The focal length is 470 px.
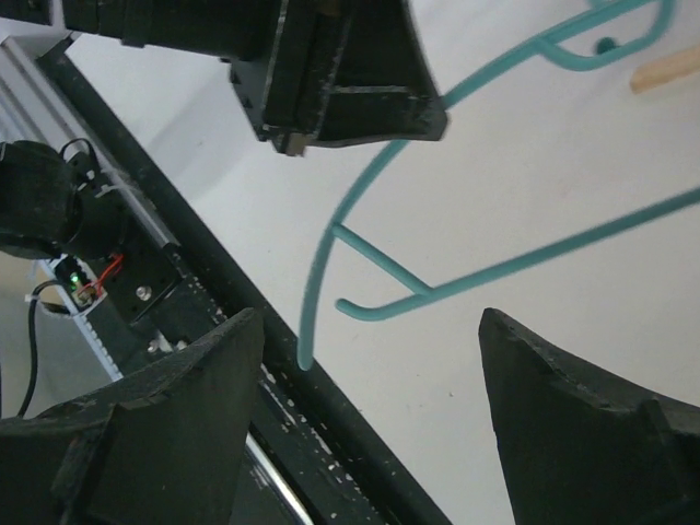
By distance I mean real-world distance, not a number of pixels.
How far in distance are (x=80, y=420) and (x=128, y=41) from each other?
12.1 centimetres

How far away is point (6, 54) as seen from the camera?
0.605m

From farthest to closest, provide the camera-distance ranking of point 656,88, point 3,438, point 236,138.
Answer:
point 236,138, point 656,88, point 3,438

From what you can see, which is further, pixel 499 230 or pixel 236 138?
pixel 236 138

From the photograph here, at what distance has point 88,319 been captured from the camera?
1.634ft

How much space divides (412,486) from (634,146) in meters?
0.344

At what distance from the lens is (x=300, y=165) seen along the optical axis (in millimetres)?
468

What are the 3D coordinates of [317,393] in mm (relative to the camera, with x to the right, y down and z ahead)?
(-29, 119, 430)

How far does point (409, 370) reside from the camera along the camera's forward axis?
0.405 metres

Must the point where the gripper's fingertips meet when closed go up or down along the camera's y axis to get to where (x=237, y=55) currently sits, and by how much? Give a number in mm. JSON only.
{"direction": "up", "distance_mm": 87}

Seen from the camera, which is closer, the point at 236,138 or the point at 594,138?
the point at 594,138

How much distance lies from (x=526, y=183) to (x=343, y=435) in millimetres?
275

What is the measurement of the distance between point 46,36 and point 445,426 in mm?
658

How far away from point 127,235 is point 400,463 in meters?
0.348

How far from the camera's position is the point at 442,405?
392mm

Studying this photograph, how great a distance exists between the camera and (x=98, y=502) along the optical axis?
0.063 meters

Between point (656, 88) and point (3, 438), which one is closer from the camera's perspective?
point (3, 438)

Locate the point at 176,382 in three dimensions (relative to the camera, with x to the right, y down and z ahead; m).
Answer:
(-0.032, 0.022, 0.089)

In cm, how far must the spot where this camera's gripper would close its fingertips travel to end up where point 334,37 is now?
9.4

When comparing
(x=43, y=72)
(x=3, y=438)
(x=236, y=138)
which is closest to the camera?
(x=3, y=438)

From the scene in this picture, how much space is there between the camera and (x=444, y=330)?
0.403 meters

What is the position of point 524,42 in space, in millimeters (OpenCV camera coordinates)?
(163, -205, 428)

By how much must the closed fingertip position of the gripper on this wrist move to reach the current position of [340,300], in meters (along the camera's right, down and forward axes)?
(-0.015, 0.017, 0.281)

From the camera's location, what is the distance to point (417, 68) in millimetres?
199

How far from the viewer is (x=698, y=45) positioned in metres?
0.375

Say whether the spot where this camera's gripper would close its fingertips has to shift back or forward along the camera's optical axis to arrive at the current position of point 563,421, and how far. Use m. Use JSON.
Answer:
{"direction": "back", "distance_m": 0.067}

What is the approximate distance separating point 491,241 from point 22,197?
0.379m
